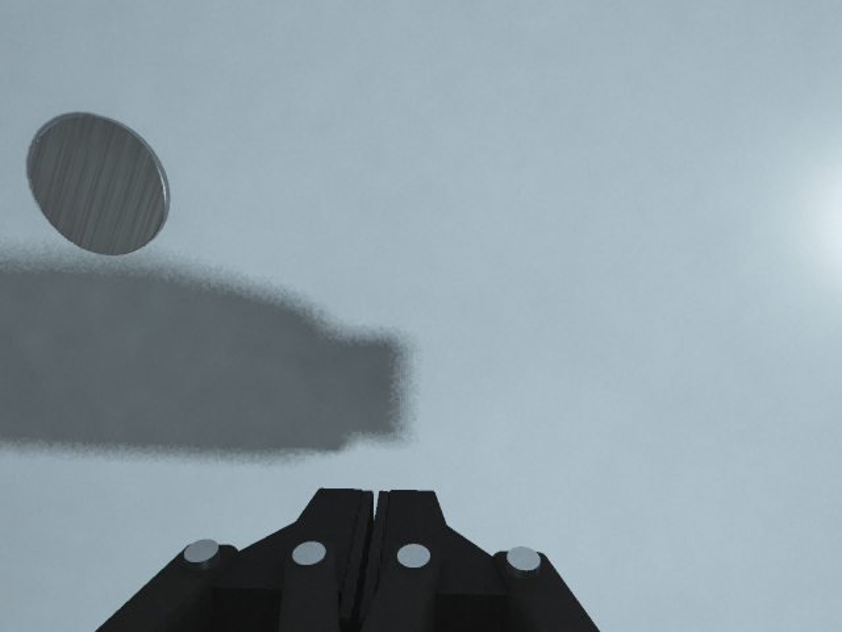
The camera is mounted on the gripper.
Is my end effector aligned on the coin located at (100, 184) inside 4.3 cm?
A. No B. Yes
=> A.
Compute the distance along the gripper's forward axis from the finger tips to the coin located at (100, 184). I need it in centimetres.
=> 2.0 cm
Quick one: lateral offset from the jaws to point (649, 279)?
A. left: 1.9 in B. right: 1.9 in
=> B.
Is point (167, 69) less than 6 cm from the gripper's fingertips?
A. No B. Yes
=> A.
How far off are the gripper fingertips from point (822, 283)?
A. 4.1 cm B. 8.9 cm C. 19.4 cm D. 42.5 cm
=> B.
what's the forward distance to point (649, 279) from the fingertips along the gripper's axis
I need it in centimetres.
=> 1.9 cm
